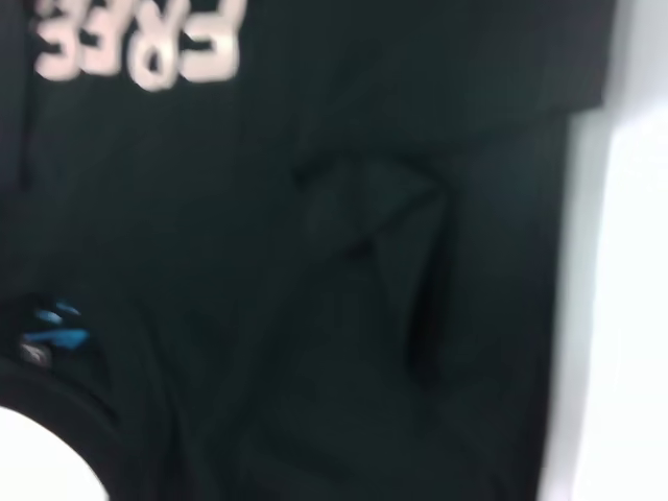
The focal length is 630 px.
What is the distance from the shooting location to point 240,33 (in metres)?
0.306

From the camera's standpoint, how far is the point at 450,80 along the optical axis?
0.247m

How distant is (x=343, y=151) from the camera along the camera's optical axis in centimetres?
26.8

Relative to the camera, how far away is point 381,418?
248 millimetres

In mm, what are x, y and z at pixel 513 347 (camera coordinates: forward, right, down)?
(228, 62, 34)

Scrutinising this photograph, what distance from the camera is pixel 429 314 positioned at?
24.2 cm

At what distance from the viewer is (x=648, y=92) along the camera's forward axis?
0.215m

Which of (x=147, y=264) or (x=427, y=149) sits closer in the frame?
(x=427, y=149)

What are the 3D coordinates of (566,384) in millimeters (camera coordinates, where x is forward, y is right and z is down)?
(219, 78, 46)

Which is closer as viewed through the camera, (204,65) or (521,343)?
(521,343)

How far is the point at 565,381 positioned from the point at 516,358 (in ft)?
0.058

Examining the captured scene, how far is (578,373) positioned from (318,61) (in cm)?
16.8

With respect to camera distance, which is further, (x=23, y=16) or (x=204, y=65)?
(x=23, y=16)

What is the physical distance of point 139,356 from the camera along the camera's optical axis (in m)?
0.311

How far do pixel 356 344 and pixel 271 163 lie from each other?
0.092m

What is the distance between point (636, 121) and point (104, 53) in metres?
0.276

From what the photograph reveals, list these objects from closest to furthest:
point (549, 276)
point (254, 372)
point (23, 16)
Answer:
1. point (549, 276)
2. point (254, 372)
3. point (23, 16)

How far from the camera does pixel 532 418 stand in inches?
8.76

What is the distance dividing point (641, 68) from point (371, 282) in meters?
0.123

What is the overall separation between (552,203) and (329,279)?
0.093m

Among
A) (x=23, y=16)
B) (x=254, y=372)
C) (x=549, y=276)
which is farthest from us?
(x=23, y=16)

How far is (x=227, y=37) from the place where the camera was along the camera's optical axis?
0.310 meters

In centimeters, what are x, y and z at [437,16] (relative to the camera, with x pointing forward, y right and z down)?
(25.4, 3.9, -9.4)
